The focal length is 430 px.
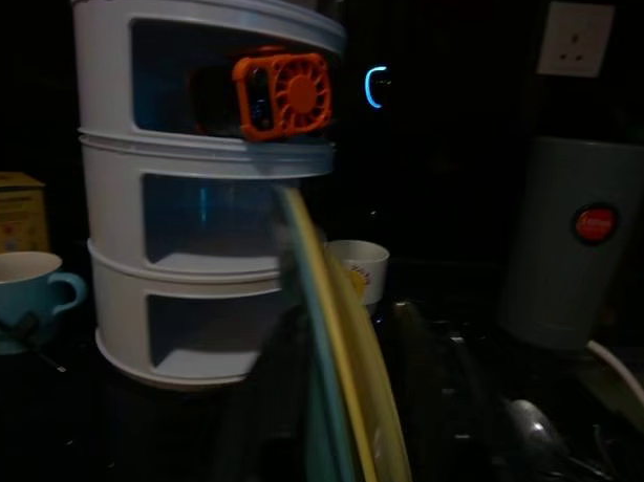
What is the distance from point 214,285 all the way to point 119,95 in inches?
6.62

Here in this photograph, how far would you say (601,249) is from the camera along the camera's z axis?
466mm

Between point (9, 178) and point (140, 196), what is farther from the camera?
point (9, 178)

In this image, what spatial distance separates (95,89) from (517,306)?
1.638 ft

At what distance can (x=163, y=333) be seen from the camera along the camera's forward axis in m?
0.434

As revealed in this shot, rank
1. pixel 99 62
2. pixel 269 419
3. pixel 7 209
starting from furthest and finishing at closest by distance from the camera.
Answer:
1. pixel 7 209
2. pixel 99 62
3. pixel 269 419

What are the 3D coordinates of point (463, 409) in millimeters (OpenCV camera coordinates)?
(24, 29, 73)

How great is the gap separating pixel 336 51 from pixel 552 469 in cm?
37.1

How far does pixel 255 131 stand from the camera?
325mm

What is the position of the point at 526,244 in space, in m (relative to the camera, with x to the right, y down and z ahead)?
(0.243, 0.004, 0.507)

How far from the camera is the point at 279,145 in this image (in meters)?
0.352

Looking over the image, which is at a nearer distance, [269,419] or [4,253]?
[269,419]

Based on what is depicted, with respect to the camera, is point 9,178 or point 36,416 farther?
point 9,178

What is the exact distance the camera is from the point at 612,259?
47.2 cm

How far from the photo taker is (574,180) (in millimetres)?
458

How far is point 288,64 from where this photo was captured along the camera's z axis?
0.333m

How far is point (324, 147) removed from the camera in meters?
0.393

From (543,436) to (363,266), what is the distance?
249mm

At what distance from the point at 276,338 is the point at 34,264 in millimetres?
460

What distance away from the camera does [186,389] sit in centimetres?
38.8

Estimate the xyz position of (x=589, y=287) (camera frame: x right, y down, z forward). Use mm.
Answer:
(305, 53, 482)

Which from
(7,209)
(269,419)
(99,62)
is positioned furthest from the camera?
(7,209)

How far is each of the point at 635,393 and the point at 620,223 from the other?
0.179 metres
